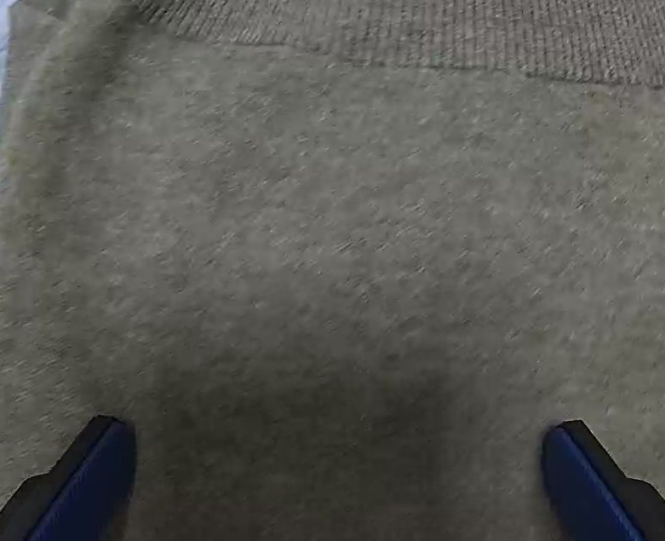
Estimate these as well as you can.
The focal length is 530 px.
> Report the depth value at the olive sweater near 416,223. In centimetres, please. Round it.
around 12 cm
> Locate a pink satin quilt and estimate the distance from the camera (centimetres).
not visible
